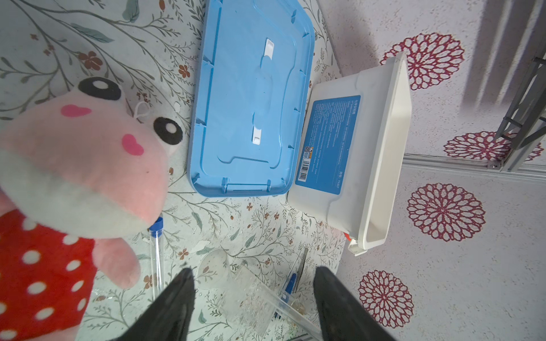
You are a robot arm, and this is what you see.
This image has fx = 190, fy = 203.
In the photo, is the pink plush further right or further left than the blue printed label?
left
Based on the photo, which is closer to the gripper's fingertips: the blue lid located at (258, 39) or the white bin located at (357, 211)?
white bin
For reaching the white bin located at (357, 211), does the blue printed label go up or down in the picture?
down
